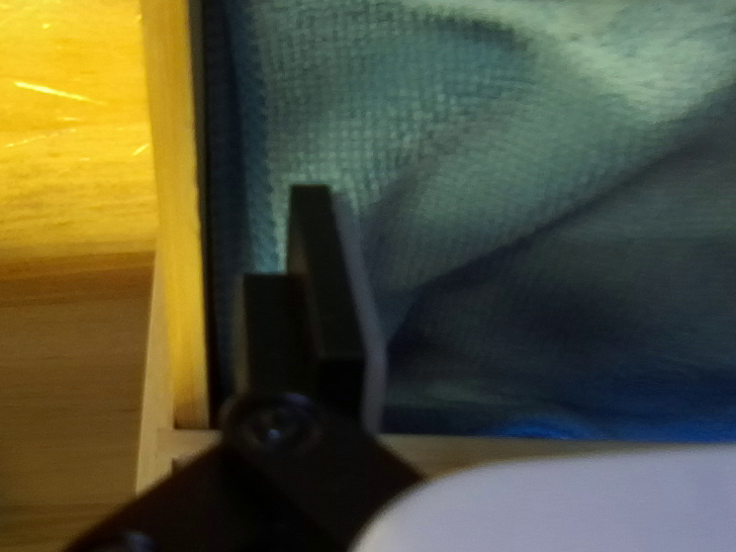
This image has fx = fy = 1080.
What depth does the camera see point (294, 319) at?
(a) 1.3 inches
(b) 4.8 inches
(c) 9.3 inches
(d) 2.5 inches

(b) 4.8 inches

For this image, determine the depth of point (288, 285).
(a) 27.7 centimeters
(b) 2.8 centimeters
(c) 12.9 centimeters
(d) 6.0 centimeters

(c) 12.9 centimeters

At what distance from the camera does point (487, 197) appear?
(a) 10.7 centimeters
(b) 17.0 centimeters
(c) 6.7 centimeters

(b) 17.0 centimeters

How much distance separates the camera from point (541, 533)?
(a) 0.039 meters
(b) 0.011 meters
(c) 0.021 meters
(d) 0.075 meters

(d) 0.075 meters

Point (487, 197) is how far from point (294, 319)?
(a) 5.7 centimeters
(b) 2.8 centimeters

(a) 5.7 centimeters

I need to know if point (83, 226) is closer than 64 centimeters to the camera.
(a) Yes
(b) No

(a) Yes

